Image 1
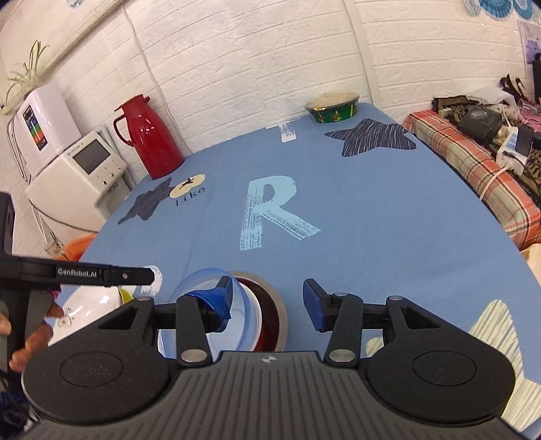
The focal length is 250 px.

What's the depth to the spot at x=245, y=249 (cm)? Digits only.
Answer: 35.8
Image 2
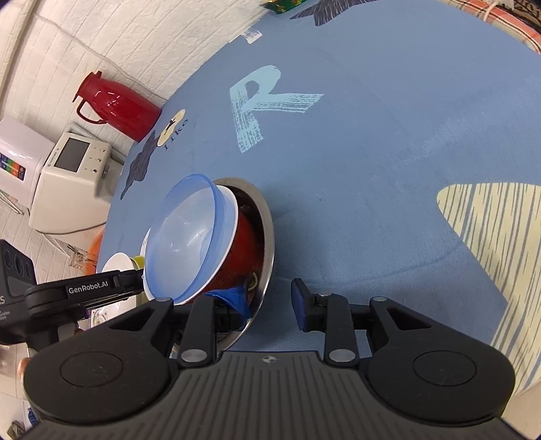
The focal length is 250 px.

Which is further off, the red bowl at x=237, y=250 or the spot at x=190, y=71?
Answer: spot at x=190, y=71
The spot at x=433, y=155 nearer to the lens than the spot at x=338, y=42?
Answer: Yes
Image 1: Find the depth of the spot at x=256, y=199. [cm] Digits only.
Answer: 45.7
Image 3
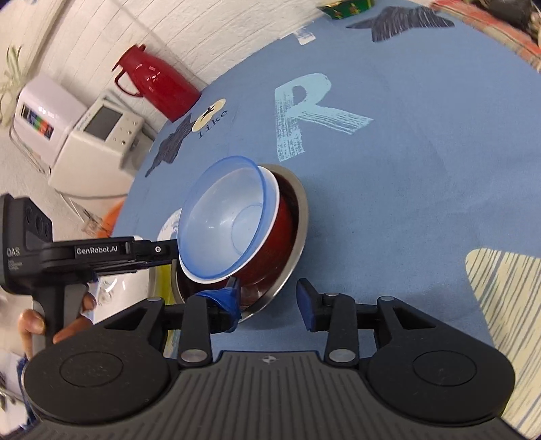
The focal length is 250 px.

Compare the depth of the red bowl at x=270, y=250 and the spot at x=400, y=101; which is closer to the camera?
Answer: red bowl at x=270, y=250
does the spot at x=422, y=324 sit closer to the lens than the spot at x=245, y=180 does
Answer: Yes
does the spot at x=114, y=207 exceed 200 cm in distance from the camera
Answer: No
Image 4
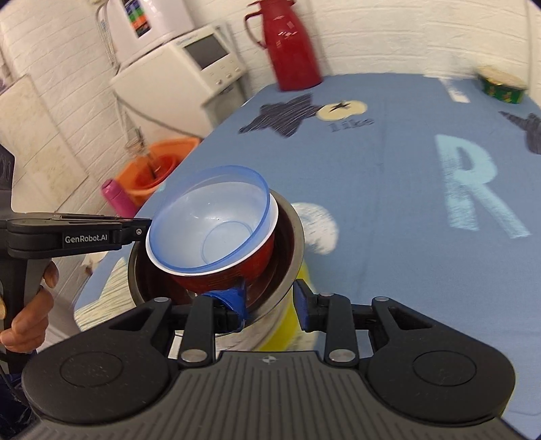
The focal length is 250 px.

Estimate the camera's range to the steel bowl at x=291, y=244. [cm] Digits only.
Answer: 15.6
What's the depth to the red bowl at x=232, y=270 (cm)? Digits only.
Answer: 13.6
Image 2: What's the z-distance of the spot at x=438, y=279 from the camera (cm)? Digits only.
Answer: 12.1
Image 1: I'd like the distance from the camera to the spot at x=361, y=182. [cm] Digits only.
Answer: 38.7
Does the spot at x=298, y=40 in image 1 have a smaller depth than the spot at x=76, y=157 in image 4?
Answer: Yes
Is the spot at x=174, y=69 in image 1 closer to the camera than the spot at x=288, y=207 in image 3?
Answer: No
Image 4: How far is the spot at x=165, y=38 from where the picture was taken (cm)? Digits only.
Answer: 56.0
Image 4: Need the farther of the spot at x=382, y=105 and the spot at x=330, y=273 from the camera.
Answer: spot at x=382, y=105
